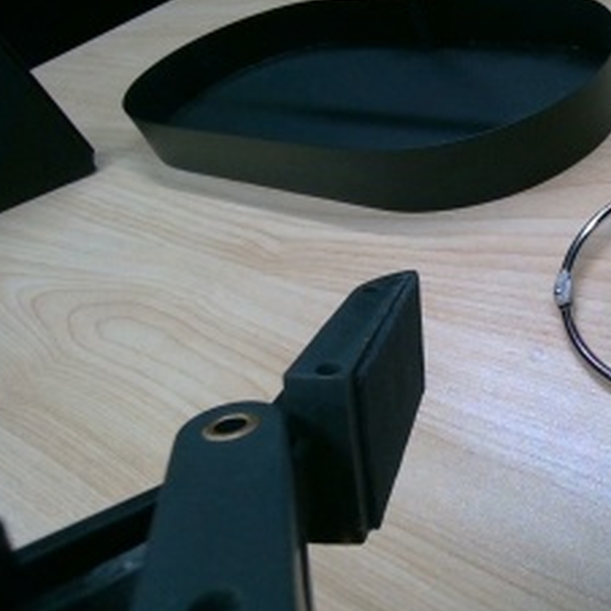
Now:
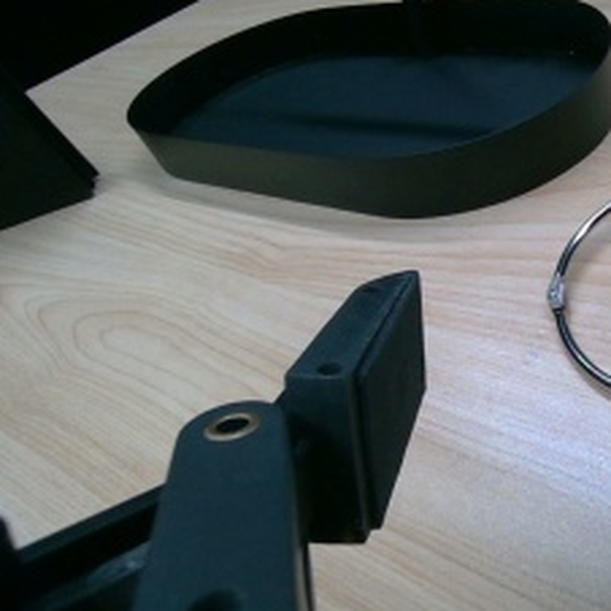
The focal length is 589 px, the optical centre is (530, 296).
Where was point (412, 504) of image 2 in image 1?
[417, 500]
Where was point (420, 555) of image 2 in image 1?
[426, 552]
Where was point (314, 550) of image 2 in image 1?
[313, 550]
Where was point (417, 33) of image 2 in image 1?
[419, 26]
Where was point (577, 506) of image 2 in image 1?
[585, 504]
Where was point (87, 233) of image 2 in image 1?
[82, 222]
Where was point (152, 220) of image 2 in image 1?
[149, 210]
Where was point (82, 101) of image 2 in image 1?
[76, 88]
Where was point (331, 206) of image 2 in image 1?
[332, 199]
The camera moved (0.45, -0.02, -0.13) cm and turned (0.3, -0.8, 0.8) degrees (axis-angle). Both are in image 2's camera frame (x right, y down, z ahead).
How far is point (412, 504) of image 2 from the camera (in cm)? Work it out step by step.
Same point in image 1: (417, 500)
Lens distortion: small
With the camera's turn undone = (417, 500) rotated by (-0.3, 0.8, -0.8) degrees = (428, 504)
Disparity in x = 428 - 412 = 16 px
Pixels from centre = 428 - 530 = -102 px
Depth = (focal length * move right - pixels from centre * move ahead) / disparity = (589 * 0.45 - (-102) * (-0.13)) / 16 = (265.05 - 13.26) / 16 = 251.79 / 16 = 15.7 cm
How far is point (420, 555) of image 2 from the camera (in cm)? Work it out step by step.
Same point in image 1: (426, 552)
Lens distortion: small
With the camera's turn undone = (426, 552) rotated by (-0.3, 0.8, -0.8) degrees = (438, 556)
Disparity in x = 438 - 420 = 18 px
Pixels from centre = 438 - 530 = -92 px
Depth = (focal length * move right - pixels from centre * move ahead) / disparity = (589 * 0.45 - (-92) * (-0.13)) / 18 = (265.05 - 11.96) / 18 = 253.09 / 18 = 14.1 cm
